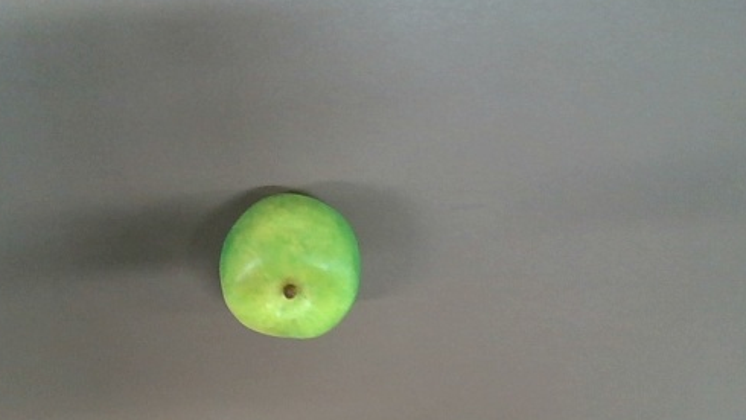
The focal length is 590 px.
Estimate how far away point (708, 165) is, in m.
0.359
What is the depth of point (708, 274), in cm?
39.3
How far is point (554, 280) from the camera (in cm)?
39.1
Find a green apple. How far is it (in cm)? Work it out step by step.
Location: (290, 256)
Endpoints: (280, 335), (301, 193)
Size in pixels = sqrt((301 - 280)**2 + (335 - 193)**2) = 144 px
Real size ~ 8.1 cm
Distance from the camera = focal length * real size / size in pixels = 590 * 8.1 / 144 = 33.2 cm
